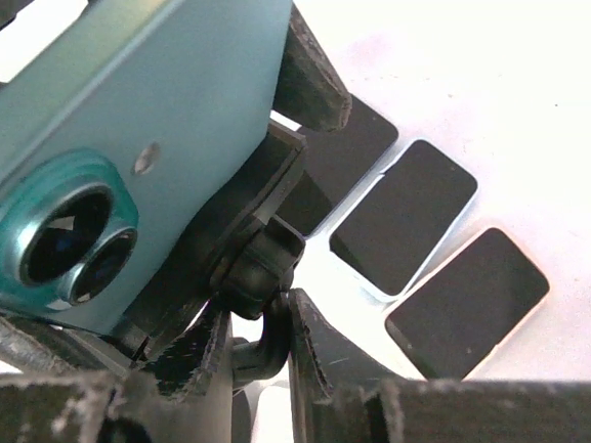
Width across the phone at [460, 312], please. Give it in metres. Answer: 0.073 metres
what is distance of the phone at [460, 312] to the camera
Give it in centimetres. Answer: 33.9 centimetres
